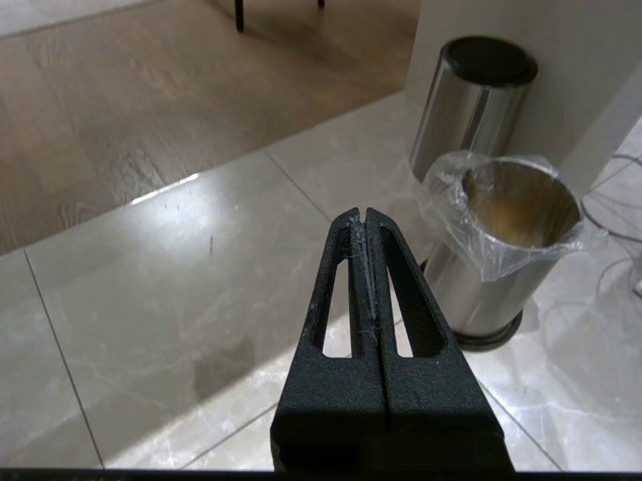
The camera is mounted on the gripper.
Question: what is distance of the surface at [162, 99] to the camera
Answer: Around 52.5 inches

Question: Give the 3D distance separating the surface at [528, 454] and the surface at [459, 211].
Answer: Around 16.9 inches

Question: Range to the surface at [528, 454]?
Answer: Around 27.8 inches

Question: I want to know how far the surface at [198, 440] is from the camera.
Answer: Around 27.8 inches

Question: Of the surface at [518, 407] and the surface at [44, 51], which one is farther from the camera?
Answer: The surface at [44, 51]

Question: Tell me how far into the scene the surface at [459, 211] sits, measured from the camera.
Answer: Around 25.2 inches

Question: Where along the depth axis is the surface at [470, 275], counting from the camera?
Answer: Around 27.5 inches

